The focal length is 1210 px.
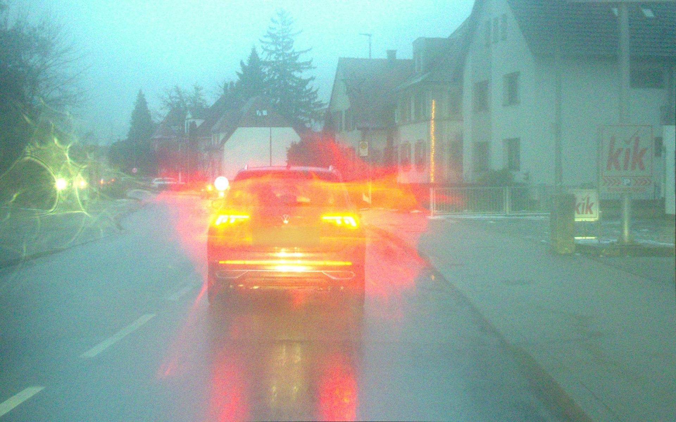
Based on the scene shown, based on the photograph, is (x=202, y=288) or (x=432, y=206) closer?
(x=202, y=288)

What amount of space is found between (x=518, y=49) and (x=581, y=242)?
3155 centimetres

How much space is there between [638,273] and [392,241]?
5868 millimetres

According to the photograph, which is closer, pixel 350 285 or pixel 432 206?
pixel 350 285

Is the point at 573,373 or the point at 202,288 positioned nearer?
the point at 573,373

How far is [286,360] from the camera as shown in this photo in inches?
504

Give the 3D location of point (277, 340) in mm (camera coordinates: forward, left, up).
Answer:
(12856, 622, -1418)

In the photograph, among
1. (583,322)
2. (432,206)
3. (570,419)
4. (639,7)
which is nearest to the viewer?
(570,419)

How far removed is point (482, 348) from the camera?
10633 mm

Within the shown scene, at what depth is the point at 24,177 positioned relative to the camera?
5497 cm

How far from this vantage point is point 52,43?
24.6m

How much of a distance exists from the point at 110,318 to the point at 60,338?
1085 mm

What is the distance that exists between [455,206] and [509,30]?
369 inches

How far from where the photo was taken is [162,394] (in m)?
8.29

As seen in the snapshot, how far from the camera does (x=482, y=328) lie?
40.1 ft

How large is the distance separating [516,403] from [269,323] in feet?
16.4

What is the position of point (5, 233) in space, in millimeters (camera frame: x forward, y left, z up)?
(27110, 7434, -600)

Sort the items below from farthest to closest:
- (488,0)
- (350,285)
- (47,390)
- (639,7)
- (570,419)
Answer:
(488,0), (639,7), (350,285), (47,390), (570,419)

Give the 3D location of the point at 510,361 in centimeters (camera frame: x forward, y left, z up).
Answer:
(1001, -145, -128)

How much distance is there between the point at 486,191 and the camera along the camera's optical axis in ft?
161

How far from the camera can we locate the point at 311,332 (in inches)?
500

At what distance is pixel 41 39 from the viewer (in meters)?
24.1

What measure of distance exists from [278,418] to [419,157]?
190 ft
